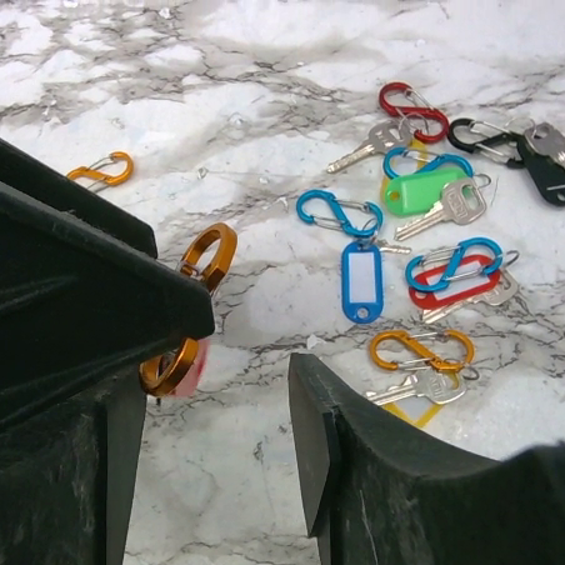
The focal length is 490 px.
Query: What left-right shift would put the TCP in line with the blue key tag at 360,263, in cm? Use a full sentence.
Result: Measured sideways from the fingers, the position of the blue key tag at 360,263 is 7.7 cm to the right.
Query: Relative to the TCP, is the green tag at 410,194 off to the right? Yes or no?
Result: yes
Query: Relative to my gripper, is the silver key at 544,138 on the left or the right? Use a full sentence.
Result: To center on the silver key at 544,138, the arm must translate right.
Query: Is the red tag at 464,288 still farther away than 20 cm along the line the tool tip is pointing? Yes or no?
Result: no
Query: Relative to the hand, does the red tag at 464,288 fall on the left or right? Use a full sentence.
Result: To line up with the red tag at 464,288, the gripper must shift right.
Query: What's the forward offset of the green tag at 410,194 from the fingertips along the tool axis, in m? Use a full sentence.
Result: The green tag at 410,194 lies ahead of the gripper tips, along the gripper axis, by 0.143 m.
